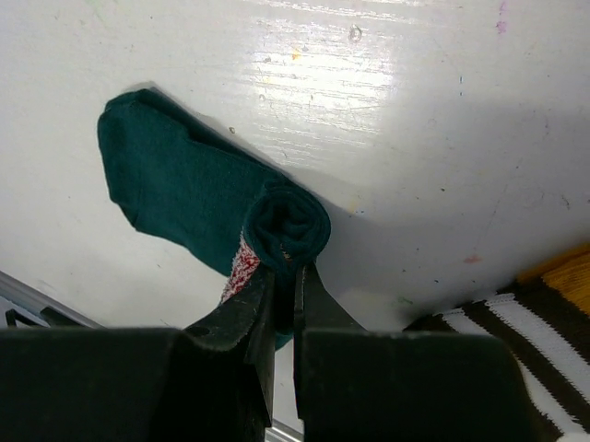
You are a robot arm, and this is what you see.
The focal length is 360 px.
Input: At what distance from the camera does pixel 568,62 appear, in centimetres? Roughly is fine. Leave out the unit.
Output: 8
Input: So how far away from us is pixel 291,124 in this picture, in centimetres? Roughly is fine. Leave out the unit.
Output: 13
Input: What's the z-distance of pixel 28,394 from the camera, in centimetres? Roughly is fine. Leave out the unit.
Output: 3
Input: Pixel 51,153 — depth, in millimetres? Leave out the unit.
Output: 224
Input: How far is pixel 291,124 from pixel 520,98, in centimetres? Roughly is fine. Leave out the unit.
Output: 7
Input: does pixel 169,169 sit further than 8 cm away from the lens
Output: yes
